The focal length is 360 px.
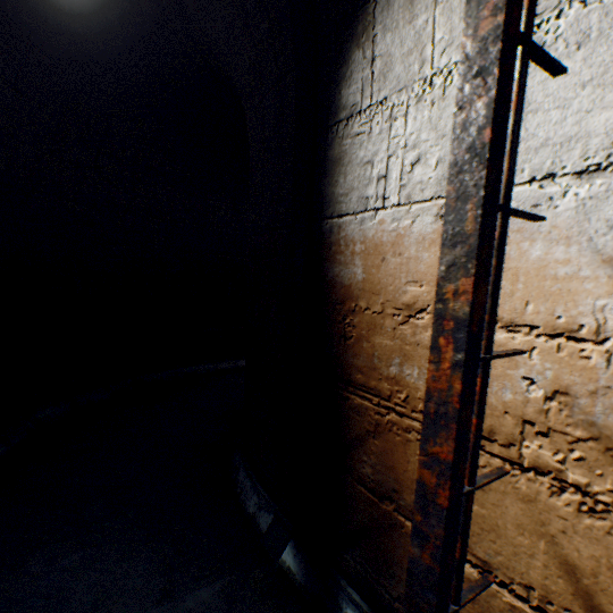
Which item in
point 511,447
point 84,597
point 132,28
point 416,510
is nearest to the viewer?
point 416,510

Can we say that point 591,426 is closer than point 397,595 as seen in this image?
Yes

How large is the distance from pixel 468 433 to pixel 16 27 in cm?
335

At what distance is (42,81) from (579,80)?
3.39 metres

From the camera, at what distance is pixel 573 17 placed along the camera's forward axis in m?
0.82

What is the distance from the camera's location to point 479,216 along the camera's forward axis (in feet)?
2.14

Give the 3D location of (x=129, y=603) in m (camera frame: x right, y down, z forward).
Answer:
(-0.73, 1.23, 1.39)

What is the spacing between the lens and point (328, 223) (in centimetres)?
148

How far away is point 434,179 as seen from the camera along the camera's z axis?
1.09 meters

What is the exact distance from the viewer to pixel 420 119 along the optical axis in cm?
113

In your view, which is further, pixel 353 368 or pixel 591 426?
pixel 353 368

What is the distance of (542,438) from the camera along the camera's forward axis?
84 centimetres

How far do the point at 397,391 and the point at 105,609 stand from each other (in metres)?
1.47

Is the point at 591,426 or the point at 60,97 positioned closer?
the point at 591,426

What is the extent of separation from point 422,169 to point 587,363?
2.19 ft

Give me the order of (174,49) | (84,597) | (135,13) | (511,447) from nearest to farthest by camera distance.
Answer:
(511,447), (84,597), (135,13), (174,49)

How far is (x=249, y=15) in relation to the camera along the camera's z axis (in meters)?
1.85

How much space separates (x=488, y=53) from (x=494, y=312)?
460 mm

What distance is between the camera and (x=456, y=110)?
69 cm

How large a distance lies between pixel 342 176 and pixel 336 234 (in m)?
0.21

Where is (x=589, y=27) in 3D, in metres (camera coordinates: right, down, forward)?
(0.57, -0.56, 0.80)

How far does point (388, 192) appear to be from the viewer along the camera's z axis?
1.22m

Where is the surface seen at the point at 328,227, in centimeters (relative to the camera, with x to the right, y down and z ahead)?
(9, -31, 148)
